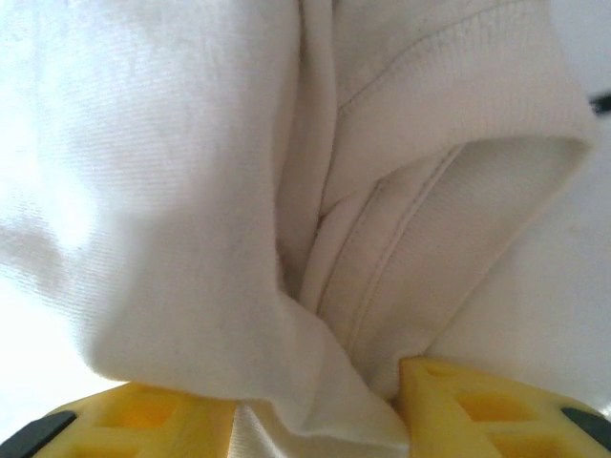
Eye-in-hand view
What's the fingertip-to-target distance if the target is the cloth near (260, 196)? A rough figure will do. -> 0.05 m
